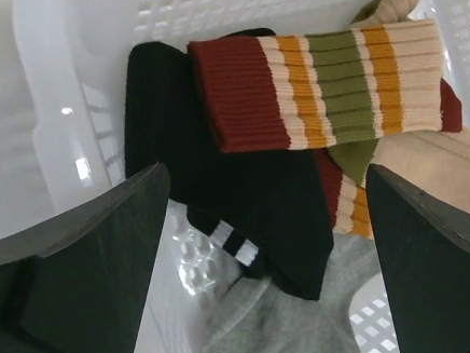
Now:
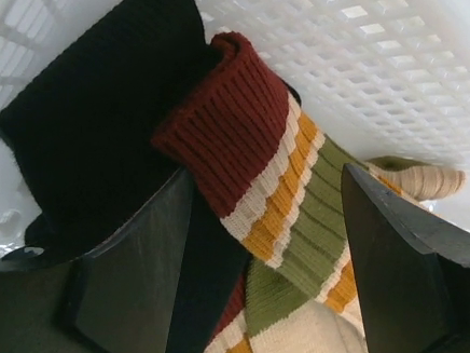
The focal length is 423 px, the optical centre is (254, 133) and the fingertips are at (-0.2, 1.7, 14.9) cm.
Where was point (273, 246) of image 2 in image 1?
[324, 135]
